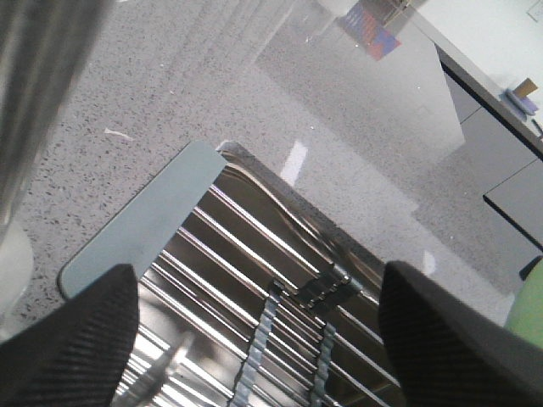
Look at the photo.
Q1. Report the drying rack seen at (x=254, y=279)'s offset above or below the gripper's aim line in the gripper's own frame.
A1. Down: 16.0 cm.

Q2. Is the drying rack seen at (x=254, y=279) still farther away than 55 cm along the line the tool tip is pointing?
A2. No.

